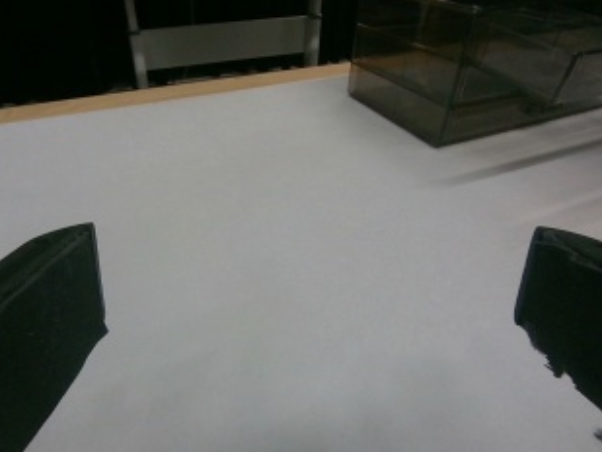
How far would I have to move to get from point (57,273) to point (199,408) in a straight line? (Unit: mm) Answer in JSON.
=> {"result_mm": 114}
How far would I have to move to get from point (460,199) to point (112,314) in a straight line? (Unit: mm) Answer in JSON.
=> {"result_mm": 233}
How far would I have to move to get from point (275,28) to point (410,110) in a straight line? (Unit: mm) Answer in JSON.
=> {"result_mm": 1702}
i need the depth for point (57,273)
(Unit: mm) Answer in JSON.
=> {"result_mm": 70}
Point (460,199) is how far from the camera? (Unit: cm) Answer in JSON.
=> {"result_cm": 30.0}
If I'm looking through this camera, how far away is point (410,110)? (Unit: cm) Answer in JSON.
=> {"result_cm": 37.3}
